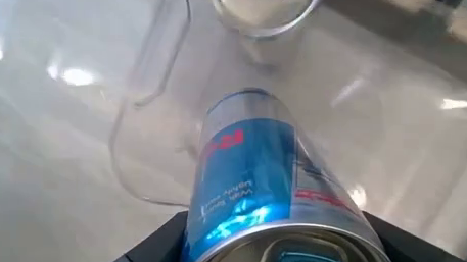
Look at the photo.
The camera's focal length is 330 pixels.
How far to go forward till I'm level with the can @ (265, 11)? 0.21 m.
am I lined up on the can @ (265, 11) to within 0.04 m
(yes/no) no
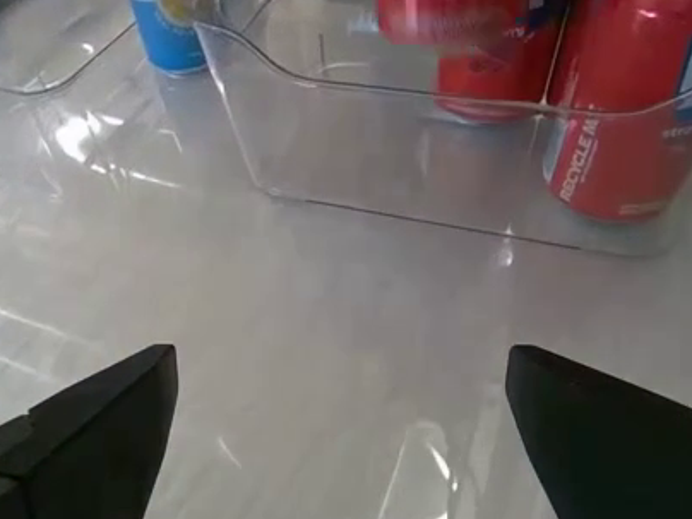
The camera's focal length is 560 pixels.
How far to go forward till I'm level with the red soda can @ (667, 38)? 0.12 m.
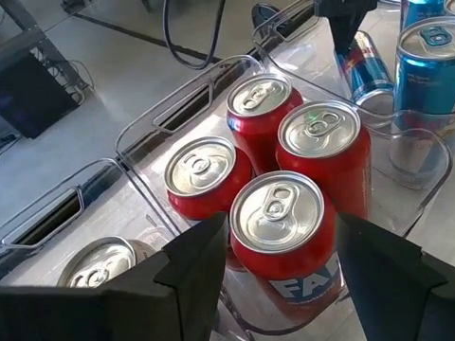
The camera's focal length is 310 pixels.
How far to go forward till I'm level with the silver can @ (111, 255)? 0.06 m.
